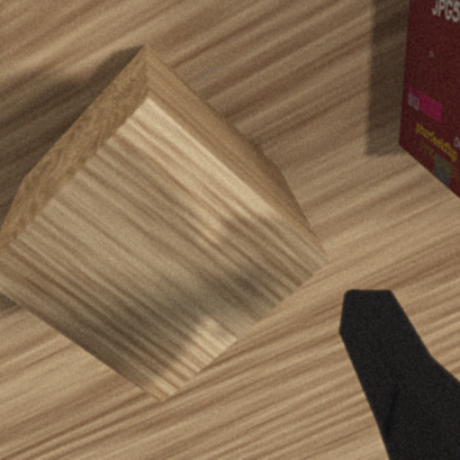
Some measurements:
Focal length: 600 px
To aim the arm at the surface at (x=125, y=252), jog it 0.01 m to the left and 0.00 m up.
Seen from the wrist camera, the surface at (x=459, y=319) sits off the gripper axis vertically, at 0.06 m down.
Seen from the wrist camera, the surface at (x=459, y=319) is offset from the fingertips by 0.10 m to the right.
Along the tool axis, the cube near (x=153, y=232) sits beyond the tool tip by 0.02 m.
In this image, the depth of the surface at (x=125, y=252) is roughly 0.14 m.
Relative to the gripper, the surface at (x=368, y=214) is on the right.
